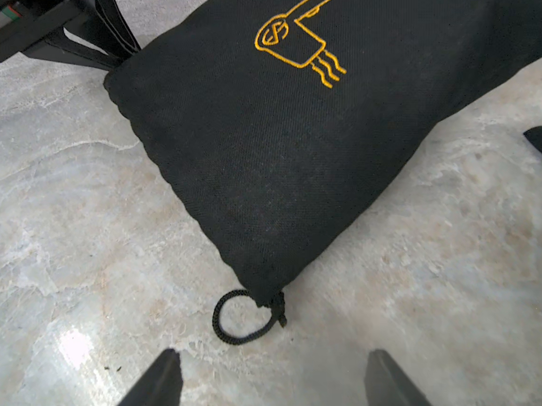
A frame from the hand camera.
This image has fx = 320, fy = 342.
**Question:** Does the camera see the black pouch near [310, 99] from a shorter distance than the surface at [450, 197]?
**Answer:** Yes.

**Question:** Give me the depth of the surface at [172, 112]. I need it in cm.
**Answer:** Depth: 19.7 centimetres.

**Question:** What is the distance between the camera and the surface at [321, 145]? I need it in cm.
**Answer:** Approximately 16.4 centimetres.

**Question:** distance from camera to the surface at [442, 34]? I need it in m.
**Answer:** 0.165 metres.

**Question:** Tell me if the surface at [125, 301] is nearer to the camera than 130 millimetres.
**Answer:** No.

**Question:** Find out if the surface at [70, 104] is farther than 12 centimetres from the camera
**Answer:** Yes.

